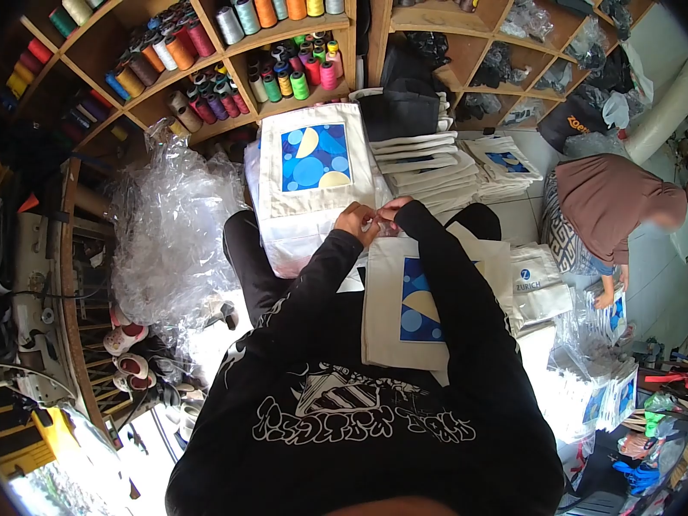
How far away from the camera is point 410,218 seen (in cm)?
47.3

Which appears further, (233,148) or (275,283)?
(233,148)

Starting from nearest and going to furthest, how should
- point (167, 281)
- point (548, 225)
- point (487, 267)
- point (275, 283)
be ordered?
point (487, 267)
point (275, 283)
point (167, 281)
point (548, 225)

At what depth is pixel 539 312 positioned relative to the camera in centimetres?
64.5

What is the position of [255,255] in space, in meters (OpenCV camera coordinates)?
(-0.185, -0.005, 0.534)

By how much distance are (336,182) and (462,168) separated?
1.529ft

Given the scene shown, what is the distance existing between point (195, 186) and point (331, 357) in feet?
2.111

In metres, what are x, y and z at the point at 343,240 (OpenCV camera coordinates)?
(-0.002, -0.030, 0.462)

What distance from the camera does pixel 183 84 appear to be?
0.663 m

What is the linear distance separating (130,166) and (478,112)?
153.0 centimetres

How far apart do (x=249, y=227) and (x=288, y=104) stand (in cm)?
49.1

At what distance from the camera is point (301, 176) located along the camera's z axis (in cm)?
55.7

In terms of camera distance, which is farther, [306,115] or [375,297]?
[306,115]

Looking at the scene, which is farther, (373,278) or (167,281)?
(167,281)

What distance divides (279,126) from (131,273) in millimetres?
652

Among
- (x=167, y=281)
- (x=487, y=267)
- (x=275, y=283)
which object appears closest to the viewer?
(x=487, y=267)

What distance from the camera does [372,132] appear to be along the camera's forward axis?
0.739m

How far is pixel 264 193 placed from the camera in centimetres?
55.5

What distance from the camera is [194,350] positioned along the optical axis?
3.076 ft

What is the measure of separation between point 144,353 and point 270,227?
2.864 ft

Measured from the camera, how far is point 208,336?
1014 mm

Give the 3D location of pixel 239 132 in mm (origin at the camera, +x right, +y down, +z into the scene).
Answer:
(-463, -557, 1015)

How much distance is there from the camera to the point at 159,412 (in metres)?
1.011
